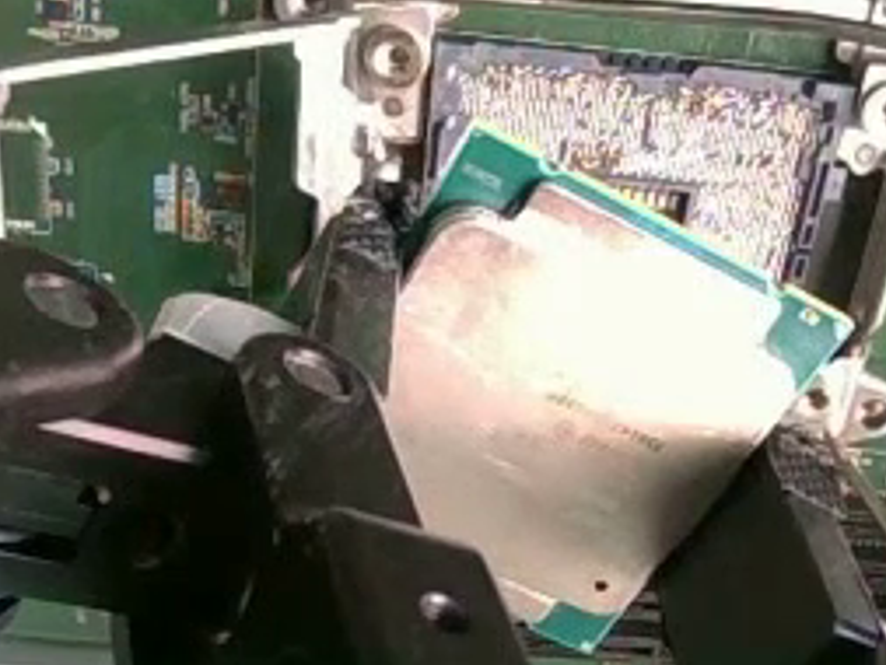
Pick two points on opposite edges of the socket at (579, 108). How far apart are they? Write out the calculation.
Physical span ≈ 5.7 cm
Edges: (439, 62), (811, 186)
Span in pixels = √((811 − 439)² + (186 − 62)²) = 392 px
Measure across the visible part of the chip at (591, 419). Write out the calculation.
Physical span ≈ 3.9 cm
Edges: (396, 314), (719, 489)
Span in pixels = √((719 − 396)² + (489 − 314)²) = 367 px
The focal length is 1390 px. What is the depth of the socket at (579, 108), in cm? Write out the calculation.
Distance = focal length × physical span ÷ span in pixels = 1390 × 5.7 ÷ 392 = 20.2 cm
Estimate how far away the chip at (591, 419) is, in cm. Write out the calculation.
Distance = focal length × physical span ÷ span in pixels = 1390 × 3.9 ÷ 367 = 14.8 cm
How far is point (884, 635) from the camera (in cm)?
12.3
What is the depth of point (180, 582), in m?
0.117
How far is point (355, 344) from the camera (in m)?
0.134
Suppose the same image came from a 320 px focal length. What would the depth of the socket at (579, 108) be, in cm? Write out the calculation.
Distance = focal length × physical span ÷ span in pixels = 320 × 5.7 ÷ 392 = 4.7 cm
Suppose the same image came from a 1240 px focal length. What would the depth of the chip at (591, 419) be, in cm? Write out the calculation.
Distance = focal length × physical span ÷ span in pixels = 1240 × 3.9 ÷ 367 = 13.2 cm
